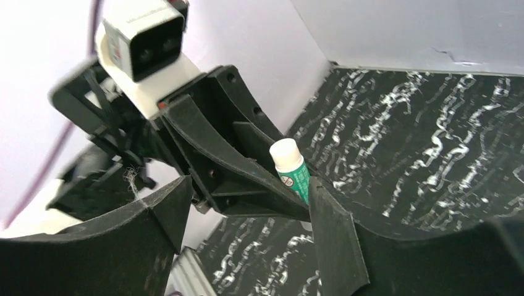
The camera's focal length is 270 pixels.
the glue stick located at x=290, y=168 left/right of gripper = right
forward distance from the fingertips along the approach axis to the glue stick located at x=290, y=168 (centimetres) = 2
